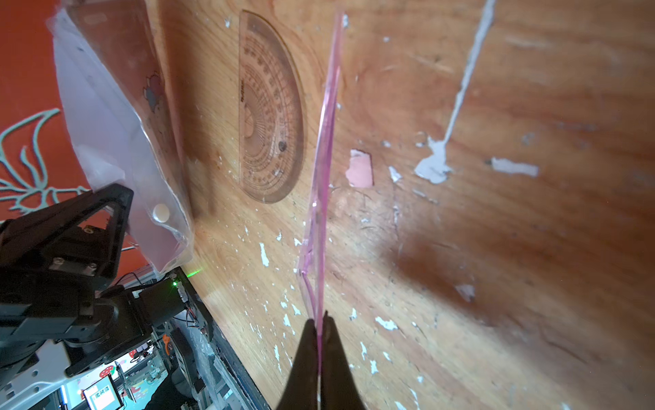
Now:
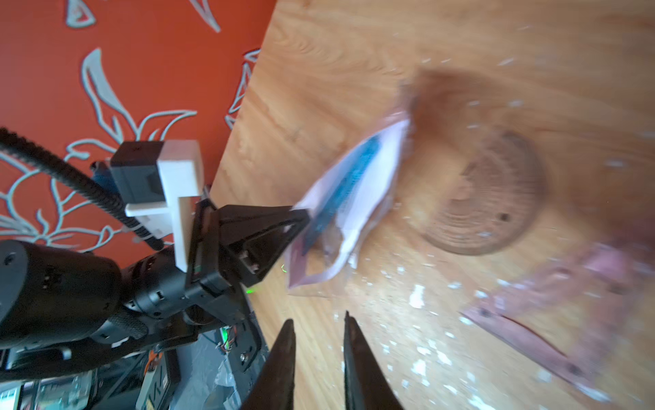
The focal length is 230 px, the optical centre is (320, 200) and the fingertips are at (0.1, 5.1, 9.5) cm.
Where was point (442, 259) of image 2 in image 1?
[264, 211]
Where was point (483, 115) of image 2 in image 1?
[228, 2]
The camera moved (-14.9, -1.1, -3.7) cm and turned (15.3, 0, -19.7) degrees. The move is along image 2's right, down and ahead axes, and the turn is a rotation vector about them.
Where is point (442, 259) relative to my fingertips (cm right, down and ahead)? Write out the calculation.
Match in image 1: (264, 211)
Lens distortion: small
With the camera's turn undone = (264, 211) rotated by (-15.3, 0, 19.7) degrees = (251, 253)
Shift in x = 251 - 442 = -191 px
Pixels from centre = 251 - 320 = -69 px
Depth = (focal length * move right - pixels from centre * move ahead) / shift = (230 * (-14.9) - (-69) * (-3.7)) / (-191) = (-3427 - 255.3) / (-191) = -3682.3 / (-191) = 19.3 cm
Right of the camera: about 10.3 cm
Down from the camera: about 4.6 cm
Offset = (right, down, depth) - fingertips = (10.3, 4.6, 19.3) - (0.1, 5.1, 9.5) = (10.2, -0.5, 9.8) cm
Between the fingers? no
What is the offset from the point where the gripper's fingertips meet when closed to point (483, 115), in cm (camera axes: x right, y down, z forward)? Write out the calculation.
Match in image 1: (228, 2)
Lens distortion: small
With the camera's turn undone = (228, 2) rotated by (-15.3, 0, 19.7) degrees = (294, 75)
Shift in x = 294 - 483 = -189 px
Pixels from centre = 294 - 320 = -26 px
Depth = (focal length * move right - pixels from centre * move ahead) / shift = (230 * (-14.9) - (-26) * (-3.7)) / (-189) = (-3427 - 96.2) / (-189) = -3523.2 / (-189) = 18.6 cm
Right of the camera: about 13.3 cm
Down from the camera: about -6.4 cm
Offset = (right, down, depth) - fingertips = (13.3, -6.4, 18.6) - (0.1, 5.1, 9.5) = (13.2, -11.5, 9.1) cm
Between the fingers? no
